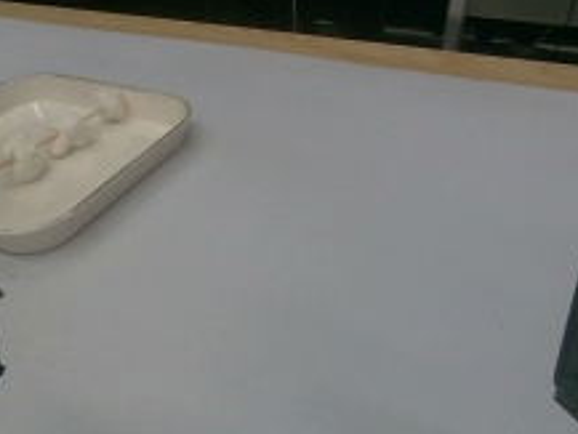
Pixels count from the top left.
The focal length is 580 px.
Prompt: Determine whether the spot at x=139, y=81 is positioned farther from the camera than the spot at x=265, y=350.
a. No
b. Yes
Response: b.

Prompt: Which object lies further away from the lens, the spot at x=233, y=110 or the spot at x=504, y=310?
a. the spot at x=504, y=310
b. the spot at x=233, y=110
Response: b.

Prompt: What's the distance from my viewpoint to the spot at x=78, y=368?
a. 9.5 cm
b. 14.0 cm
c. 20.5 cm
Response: c.

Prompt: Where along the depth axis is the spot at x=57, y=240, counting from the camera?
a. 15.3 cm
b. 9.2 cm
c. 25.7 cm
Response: c.

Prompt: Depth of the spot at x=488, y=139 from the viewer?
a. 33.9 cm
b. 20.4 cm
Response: a.

